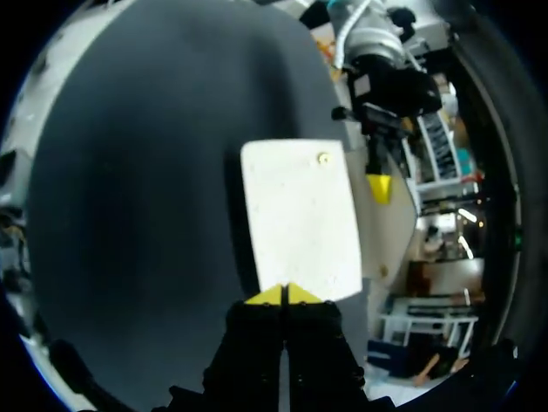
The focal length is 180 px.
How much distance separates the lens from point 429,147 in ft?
6.041

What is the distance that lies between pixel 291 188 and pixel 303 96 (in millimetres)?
323

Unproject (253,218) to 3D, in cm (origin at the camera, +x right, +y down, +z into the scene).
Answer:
(-2.0, 1.2, 18.3)

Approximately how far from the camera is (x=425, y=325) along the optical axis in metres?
1.890

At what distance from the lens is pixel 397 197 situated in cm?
18.1

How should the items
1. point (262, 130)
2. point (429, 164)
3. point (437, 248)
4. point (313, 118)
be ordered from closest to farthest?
point (262, 130) → point (313, 118) → point (429, 164) → point (437, 248)

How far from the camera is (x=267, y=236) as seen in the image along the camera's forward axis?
18.4cm

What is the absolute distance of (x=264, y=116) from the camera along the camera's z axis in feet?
0.979

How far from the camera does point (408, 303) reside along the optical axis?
2.399 m

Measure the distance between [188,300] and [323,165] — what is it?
0.223 m

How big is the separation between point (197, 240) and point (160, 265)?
0.175ft

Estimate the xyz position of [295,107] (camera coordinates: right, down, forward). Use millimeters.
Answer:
(45, -215, 363)

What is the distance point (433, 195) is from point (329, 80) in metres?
2.905

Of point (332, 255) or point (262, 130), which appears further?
point (262, 130)

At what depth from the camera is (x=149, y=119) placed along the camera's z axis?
175 millimetres

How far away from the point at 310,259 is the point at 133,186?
0.695 ft

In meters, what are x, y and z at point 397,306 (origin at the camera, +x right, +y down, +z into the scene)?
(2.297, 1.872, 2.516)

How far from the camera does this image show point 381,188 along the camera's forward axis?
18.9 cm

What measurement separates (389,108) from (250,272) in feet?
0.897

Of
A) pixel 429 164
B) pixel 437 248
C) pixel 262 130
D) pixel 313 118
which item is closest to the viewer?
pixel 262 130

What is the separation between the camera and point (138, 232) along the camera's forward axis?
15.6 centimetres

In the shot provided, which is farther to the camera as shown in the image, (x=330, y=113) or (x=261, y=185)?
(x=330, y=113)

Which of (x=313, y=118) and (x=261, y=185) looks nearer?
(x=261, y=185)
